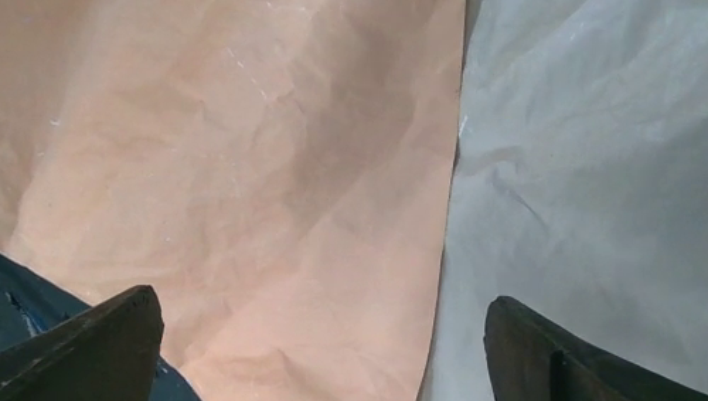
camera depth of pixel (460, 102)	17.7 cm.
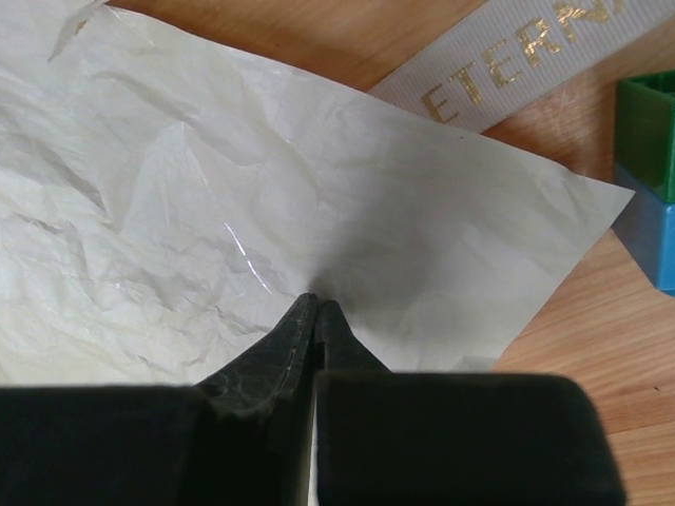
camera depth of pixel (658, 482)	15.3 cm.
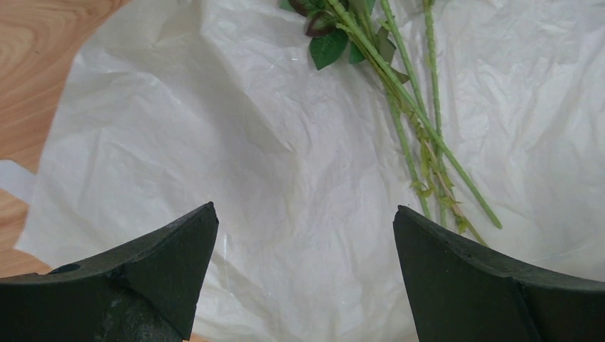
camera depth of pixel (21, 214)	26.0 cm.
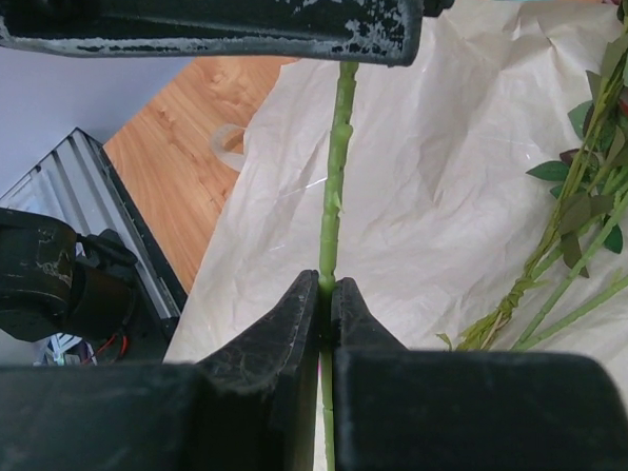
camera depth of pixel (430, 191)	35.0 cm.
